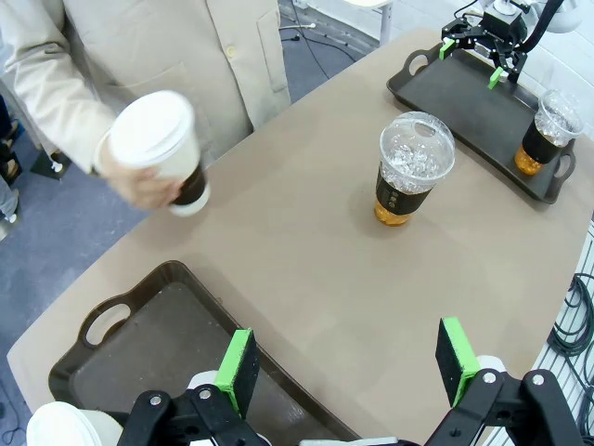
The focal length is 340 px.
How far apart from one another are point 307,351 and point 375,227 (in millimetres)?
202

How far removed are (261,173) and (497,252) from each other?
0.394m

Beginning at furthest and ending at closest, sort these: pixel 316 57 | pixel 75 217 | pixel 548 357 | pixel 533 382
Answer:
pixel 316 57 > pixel 75 217 > pixel 548 357 > pixel 533 382

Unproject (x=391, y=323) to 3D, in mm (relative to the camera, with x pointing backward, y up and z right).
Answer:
(-420, -126, 124)

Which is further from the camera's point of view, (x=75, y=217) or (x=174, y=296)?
(x=75, y=217)

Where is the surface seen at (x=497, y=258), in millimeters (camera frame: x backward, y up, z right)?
(-452, -47, 307)

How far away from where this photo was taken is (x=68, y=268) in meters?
1.408

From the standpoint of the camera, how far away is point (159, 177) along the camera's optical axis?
327mm

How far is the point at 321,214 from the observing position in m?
0.494

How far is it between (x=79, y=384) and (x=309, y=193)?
45.6 cm

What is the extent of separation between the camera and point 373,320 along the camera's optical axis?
423 mm

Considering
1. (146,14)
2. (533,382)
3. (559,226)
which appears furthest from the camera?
(559,226)

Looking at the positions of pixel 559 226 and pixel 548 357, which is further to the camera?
pixel 548 357

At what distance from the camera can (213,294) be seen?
0.445 meters

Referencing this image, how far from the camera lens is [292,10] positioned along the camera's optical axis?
8.141 ft

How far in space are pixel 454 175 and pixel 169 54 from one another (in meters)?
0.488

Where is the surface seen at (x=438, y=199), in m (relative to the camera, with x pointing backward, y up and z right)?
(-0.501, 0.045, 0.225)

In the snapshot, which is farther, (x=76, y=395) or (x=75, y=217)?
(x=75, y=217)

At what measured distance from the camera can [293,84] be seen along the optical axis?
6.630 feet

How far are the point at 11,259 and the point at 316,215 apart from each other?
193.3cm

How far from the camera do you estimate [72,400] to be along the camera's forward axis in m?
0.365

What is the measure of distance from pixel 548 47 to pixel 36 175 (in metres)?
3.194

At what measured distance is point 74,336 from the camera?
1.358 ft
